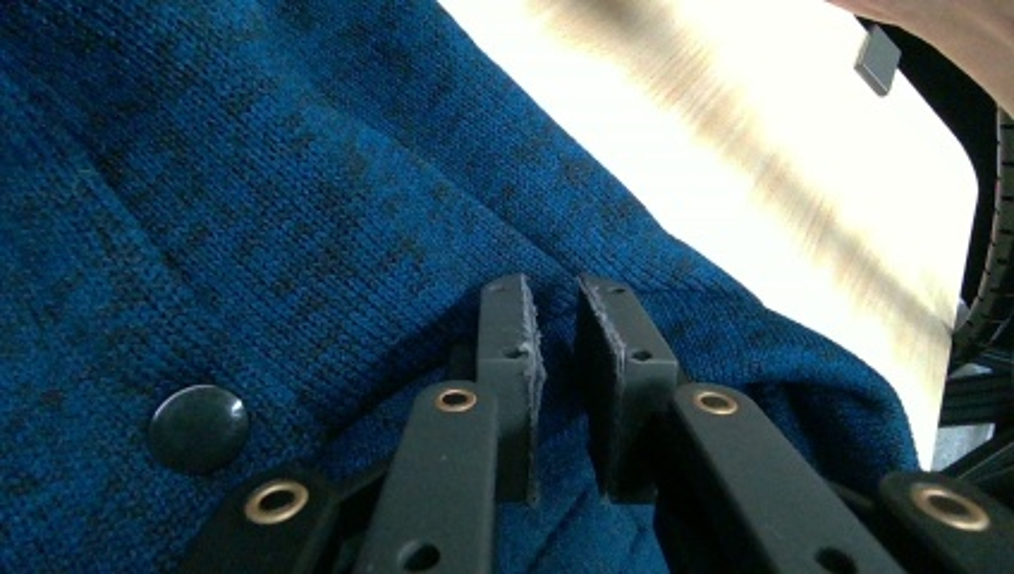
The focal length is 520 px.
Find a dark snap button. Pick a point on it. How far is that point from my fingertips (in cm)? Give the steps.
Where the fingertips would meet: pixel (551, 321), depth ≈ 11.4 cm
Dark snap button: pixel (197, 426), depth ≈ 7.8 cm
Forward = object depth − fingertip depth = 7.8 − 11.4 = -3.6 cm
Right of the fingertips ≈ -5.6 cm
Down from the fingertips ≈ 1.4 cm
Straight-line distance = √(forward² + right² + down²) = √((-3.6)² + (-5.6)² + 1.4²) = 6.8 cm
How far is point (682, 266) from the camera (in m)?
0.130
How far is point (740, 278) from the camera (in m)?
0.160
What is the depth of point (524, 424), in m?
0.077
